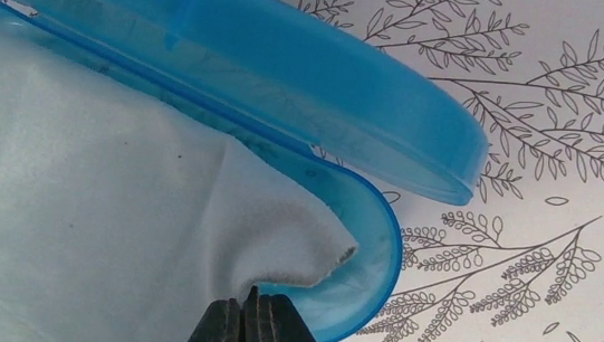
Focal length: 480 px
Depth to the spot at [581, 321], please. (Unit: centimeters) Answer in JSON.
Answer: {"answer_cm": 14.7}
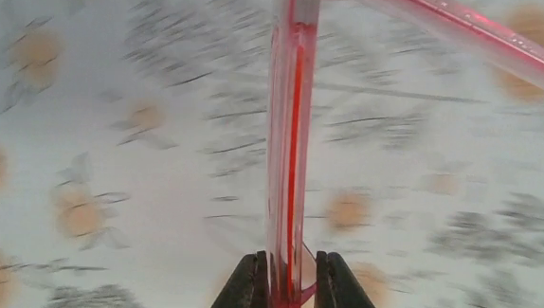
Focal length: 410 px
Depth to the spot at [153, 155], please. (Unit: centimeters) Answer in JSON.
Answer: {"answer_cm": 15.4}
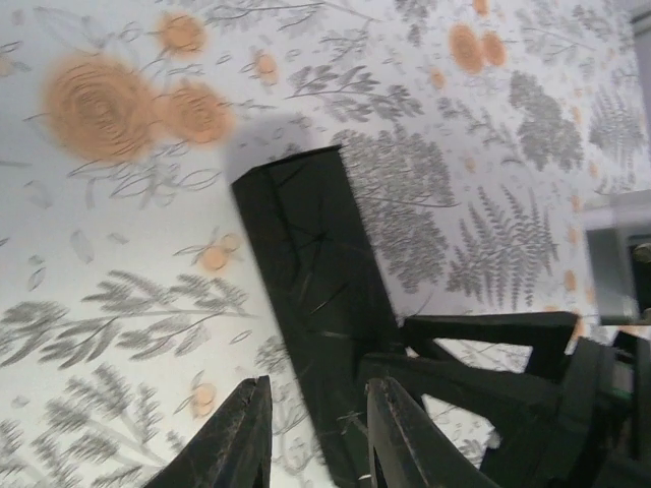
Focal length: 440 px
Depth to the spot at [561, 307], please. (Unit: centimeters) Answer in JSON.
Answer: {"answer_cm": 38.5}
